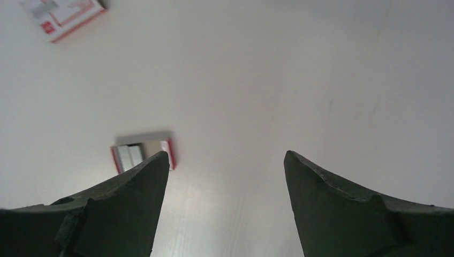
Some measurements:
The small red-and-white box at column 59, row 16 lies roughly 8.7 inches from the fingertips.
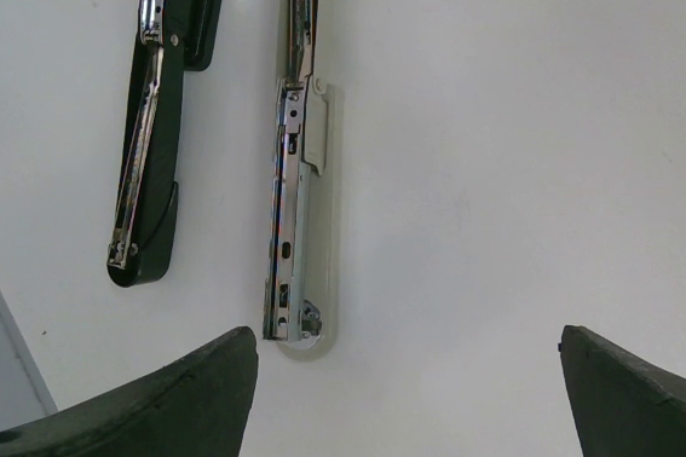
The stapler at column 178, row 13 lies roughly 10.0 inches from the fingertips.
